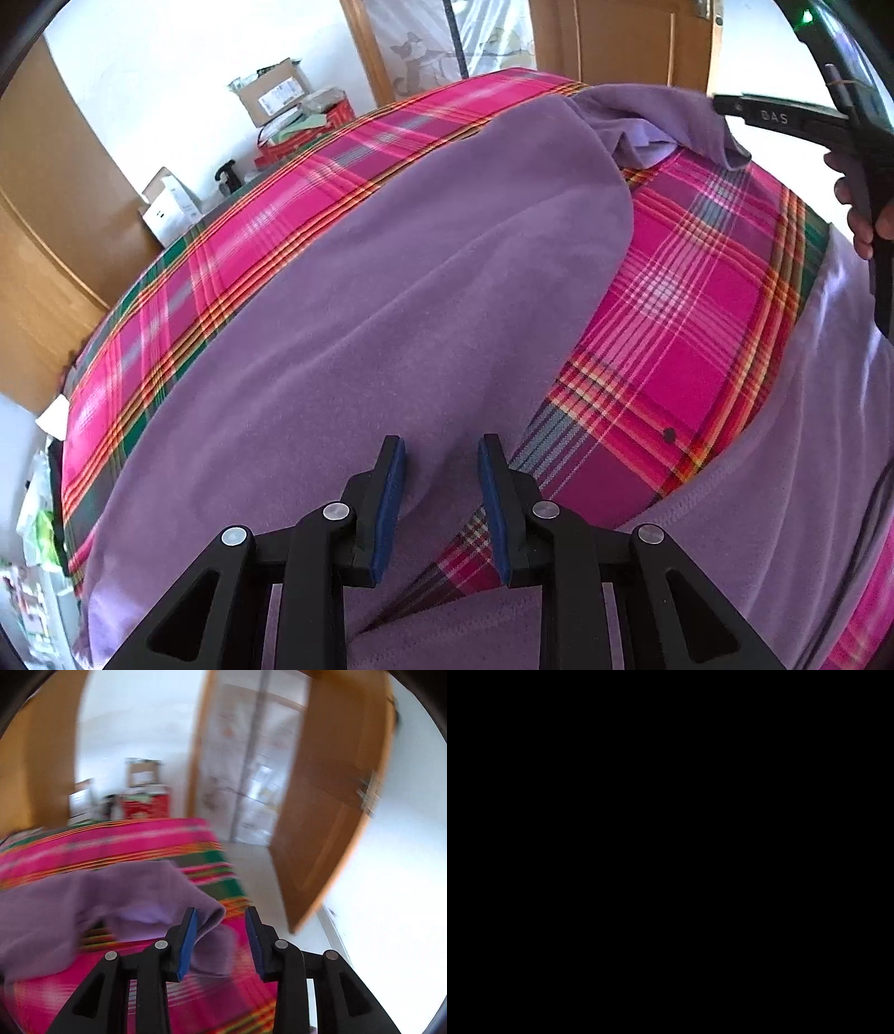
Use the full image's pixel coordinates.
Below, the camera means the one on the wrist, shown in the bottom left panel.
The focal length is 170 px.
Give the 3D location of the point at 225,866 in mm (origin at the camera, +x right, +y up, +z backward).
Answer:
(5, -1, -276)

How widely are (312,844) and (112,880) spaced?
3.531 feet

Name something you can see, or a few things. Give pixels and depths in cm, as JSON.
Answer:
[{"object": "wooden door", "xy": [329, 826], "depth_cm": 79.5}, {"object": "purple garment", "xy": [134, 894], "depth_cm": 16.9}]

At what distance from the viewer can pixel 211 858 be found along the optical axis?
0.289 metres

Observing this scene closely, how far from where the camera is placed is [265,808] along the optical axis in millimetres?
1518

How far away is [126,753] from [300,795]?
1.353 metres

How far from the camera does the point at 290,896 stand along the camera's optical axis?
116.4cm

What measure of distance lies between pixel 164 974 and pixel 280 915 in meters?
1.140

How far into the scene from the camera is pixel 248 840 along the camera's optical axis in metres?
1.711

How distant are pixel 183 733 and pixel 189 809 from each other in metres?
0.567

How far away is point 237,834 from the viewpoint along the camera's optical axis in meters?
1.668

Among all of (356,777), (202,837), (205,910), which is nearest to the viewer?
(205,910)

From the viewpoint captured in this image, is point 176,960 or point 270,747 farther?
point 270,747

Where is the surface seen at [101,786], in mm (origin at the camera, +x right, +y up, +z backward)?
(-944, 629, -986)

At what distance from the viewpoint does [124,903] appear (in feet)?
0.535

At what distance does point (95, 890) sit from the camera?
160mm

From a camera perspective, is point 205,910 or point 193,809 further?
point 193,809

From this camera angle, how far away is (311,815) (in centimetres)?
101.5
